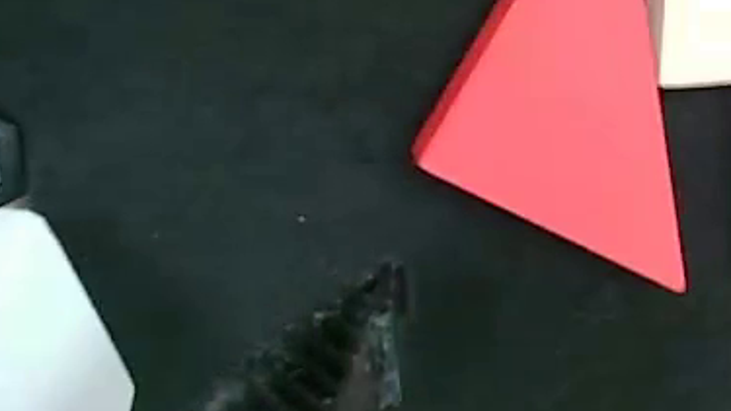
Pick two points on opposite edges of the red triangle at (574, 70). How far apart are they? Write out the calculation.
Actual size ~ 4.2 cm
Edge pixels: (442, 89), (656, 59)
Size in pixels = sqrt((656 - 442)**2 + (89 - 59)**2) = 216 px
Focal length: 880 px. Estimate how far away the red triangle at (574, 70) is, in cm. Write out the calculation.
Distance from the camera = focal length * actual size / size in pixels = 880 * 4.2 / 216 = 17.1 cm
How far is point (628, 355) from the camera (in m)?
0.216
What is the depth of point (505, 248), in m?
0.192
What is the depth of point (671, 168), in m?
0.194
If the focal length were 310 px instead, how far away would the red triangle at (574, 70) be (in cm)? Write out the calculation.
Distance from the camera = focal length * actual size / size in pixels = 310 * 4.2 / 216 = 6.0 cm
